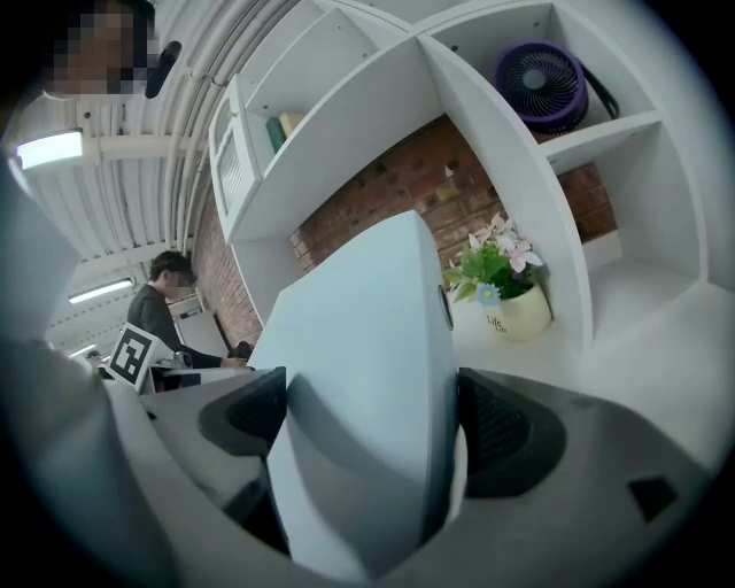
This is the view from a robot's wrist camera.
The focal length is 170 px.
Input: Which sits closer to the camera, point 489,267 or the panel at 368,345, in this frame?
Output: The panel at 368,345.
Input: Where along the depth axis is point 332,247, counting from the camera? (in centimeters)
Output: 68.7 cm.
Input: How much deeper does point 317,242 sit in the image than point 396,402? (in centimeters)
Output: 66.0 cm.
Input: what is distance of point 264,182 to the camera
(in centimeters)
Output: 33.9 cm.
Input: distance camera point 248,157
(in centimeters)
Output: 31.2 cm.
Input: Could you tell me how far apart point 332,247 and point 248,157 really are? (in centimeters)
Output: 43.0 cm.
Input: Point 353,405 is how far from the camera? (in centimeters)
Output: 7.1 cm.
